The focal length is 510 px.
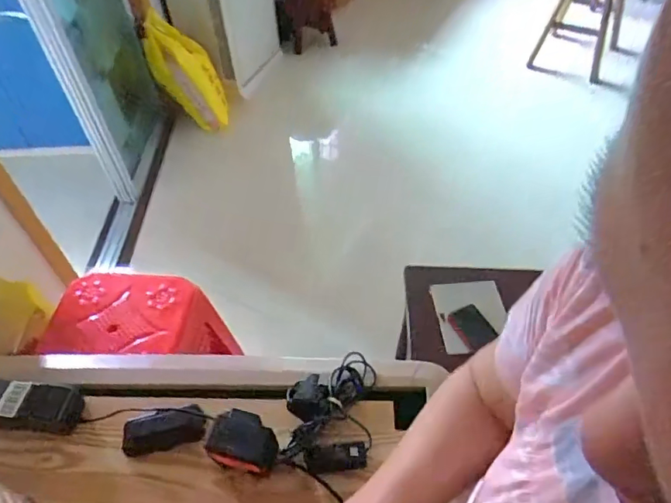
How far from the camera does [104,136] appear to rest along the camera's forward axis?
1961 millimetres

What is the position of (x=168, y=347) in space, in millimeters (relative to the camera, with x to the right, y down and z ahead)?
(-338, 195, 1030)

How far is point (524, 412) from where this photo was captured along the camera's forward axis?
1.187 ft

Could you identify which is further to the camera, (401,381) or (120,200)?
(120,200)

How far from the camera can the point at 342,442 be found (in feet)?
2.195

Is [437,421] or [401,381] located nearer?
[437,421]

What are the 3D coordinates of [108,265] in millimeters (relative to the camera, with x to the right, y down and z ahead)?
(-1043, 62, 2333)

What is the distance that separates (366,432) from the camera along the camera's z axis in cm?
68.1

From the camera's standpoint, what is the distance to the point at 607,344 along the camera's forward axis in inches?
11.35

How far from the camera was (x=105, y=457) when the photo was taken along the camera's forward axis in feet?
2.241

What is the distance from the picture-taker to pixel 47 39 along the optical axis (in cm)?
163.6

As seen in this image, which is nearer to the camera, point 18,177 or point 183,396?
point 183,396

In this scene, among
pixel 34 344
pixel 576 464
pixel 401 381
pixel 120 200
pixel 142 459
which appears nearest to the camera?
pixel 576 464

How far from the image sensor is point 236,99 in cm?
252.5

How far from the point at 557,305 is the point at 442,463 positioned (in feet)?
0.628

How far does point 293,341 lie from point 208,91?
1.187m

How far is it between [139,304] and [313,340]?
2.989ft

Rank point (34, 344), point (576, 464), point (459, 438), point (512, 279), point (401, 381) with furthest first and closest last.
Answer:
point (512, 279) → point (34, 344) → point (401, 381) → point (459, 438) → point (576, 464)

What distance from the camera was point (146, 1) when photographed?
210.6cm

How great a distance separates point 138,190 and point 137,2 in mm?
757

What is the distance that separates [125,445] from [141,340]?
1.245ft

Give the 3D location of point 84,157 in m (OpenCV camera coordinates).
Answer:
(-1.059, -0.397, 2.143)

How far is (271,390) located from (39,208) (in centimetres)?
223.7
